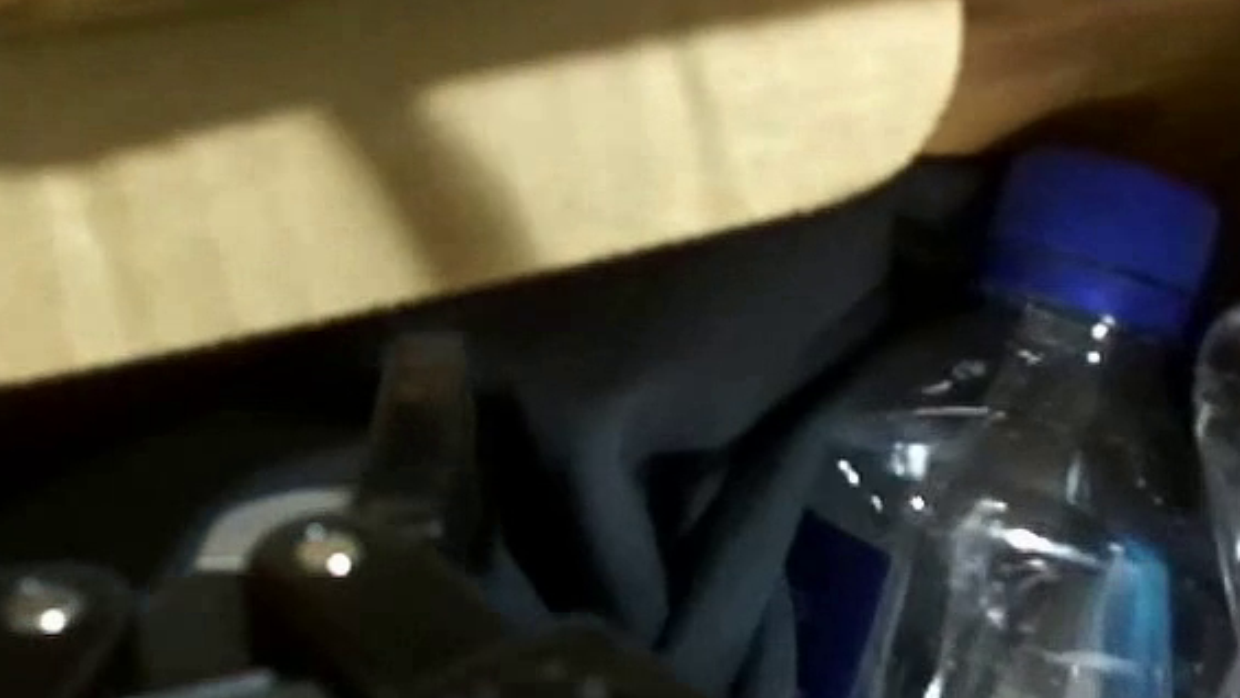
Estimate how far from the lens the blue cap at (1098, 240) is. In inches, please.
roughly 8.6 in
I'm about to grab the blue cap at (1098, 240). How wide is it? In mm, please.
roughly 28 mm
